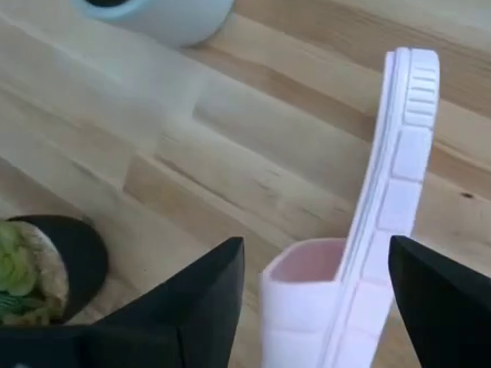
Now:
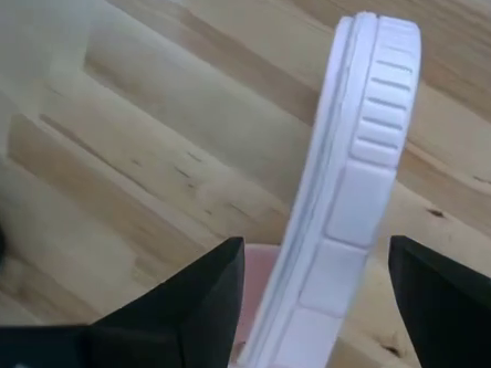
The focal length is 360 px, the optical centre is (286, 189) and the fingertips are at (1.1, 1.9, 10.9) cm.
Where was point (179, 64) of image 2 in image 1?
[265, 106]
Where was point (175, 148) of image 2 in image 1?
[259, 169]
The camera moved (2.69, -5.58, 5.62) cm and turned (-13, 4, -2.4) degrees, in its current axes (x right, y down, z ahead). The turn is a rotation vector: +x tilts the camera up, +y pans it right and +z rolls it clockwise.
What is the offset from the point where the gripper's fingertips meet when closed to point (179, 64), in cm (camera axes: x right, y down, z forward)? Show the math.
In image 1: (265, 106)
Lens distortion: small
With the camera's turn undone = (265, 106) rotated by (13, -4, 2.4) degrees = (242, 11)
Shift in x = 242 - 179 = 63 px
Pixels from centre = 242 - 286 = -44 px
Depth = (focal length × move right - pixels from centre × move ahead) / shift = (360 × 2.69 - (-44) × 5.62) / 63 = (968.4 - (-247.28)) / 63 = 1215.68 / 63 = 19.3 cm
Right of the camera = (x - centre x) × depth / focal length = (179 - 286) × 19.3 / 360 = -5.7 cm
Down from the camera = (y - centre y) × depth / focal length = (64 - 189) × 19.3 / 360 = -6.7 cm
From the fingertips = (right, down, depth) - fingertips = (-5.7, -6.7, 19.3) - (1.1, 1.9, 10.9) = (-6.8, -8.6, 8.4) cm
If I closed now, would that point be between the fingertips? no
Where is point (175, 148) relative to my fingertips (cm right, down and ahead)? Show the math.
In image 1: (259, 169)
Lens distortion: small
With the camera's turn undone = (259, 169) rotated by (13, -4, 2.4) degrees = (235, 82)
Shift in y = 82 - 148 = -66 px
Pixels from centre = 82 - 189 = -107 px
Depth = (focal length × move down - pixels from centre × move ahead) / shift = (360 × (-5.58) - (-107) × 5.62) / (-66) = (-2008.8 - (-601.34)) / (-66) = -1407.46 / (-66) = 21.3 cm
Right of the camera = (x - centre x) × depth / focal length = (175 - 286) × 21.3 / 360 = -6.6 cm
Down from the camera = (y - centre y) × depth / focal length = (148 - 189) × 21.3 / 360 = -2.4 cm
From the fingertips = (right, down, depth) - fingertips = (-6.6, -2.4, 21.3) - (1.1, 1.9, 10.9) = (-7.7, -4.3, 10.4) cm
If I closed now, would that point be between the fingertips? no
